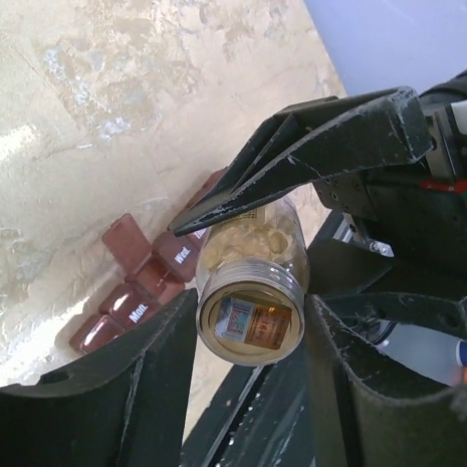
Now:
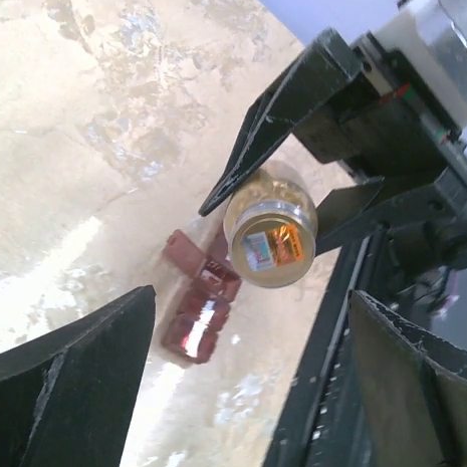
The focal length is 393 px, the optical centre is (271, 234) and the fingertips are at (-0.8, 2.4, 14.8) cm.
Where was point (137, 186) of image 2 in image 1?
[91, 142]
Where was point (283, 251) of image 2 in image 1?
[261, 331]
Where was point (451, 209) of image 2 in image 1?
[465, 332]
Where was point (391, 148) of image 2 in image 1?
[420, 236]
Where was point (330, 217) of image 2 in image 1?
[320, 274]
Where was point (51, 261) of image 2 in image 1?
out of view
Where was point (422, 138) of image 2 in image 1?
[464, 247]
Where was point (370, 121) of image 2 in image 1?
[407, 200]
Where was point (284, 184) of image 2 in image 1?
[282, 227]
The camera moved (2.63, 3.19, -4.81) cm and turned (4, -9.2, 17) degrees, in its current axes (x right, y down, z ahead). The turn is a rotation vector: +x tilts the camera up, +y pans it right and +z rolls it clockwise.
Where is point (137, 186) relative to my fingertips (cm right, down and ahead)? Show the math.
Match in image 1: (91, 142)
Lens distortion: small
With the camera's turn undone = (91, 142) rotated by (-4, 9.2, -17) degrees = (150, 218)
Disparity in y = 218 - 186 = 32 px
Pixels from centre = 218 - 234 = -16 px
Depth = (focal length · move down - pixels from centre · move ahead) / disparity = (393 · 3.19 - (-16) · (-4.81)) / 32 = (1253.67 - 76.96) / 32 = 1176.71 / 32 = 36.8 cm
Right of the camera = (x - centre x) · depth / focal length = (137 - 271) · 36.8 / 393 = -12.5 cm
Down from the camera = (y - centre y) · depth / focal length = (186 - 234) · 36.8 / 393 = -4.5 cm
Offset = (right, down, depth) - fingertips = (-12.5, -4.5, 36.8) - (-0.8, 2.4, 14.8) = (-11.7, -6.9, 22.0) cm
Is that point where the fingertips would close? no
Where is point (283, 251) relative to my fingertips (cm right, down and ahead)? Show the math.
Match in image 1: (261, 331)
Lens distortion: small
With the camera's turn undone = (261, 331) rotated by (-4, 9.2, -17) degrees = (358, 351)
Disparity in y = 351 - 251 = 100 px
Pixels from centre = 351 - 234 = 117 px
Depth = (focal length · move down - pixels from centre · move ahead) / disparity = (393 · 3.19 - 117 · (-4.81)) / 100 = (1253.67 - (-562.77)) / 100 = 1816.44 / 100 = 18.2 cm
Right of the camera = (x - centre x) · depth / focal length = (283 - 271) · 18.2 / 393 = 0.6 cm
Down from the camera = (y - centre y) · depth / focal length = (251 - 234) · 18.2 / 393 = 0.8 cm
Offset = (right, down, depth) - fingertips = (0.6, 0.8, 18.2) - (-0.8, 2.4, 14.8) = (1.4, -1.6, 3.4) cm
Is that point where the fingertips would close? no
